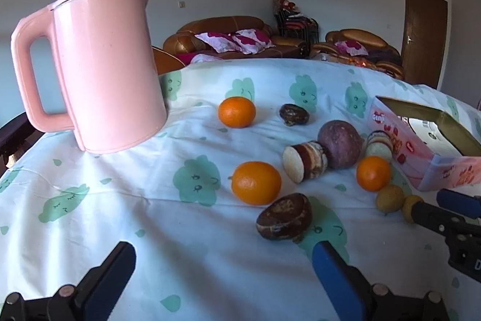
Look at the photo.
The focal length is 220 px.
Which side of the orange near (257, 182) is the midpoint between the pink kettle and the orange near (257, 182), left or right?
left
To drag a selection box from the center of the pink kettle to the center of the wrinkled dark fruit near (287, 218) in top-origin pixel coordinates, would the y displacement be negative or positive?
positive
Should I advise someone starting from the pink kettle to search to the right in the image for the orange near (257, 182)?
yes
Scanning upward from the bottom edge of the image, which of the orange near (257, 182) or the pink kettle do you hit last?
the pink kettle
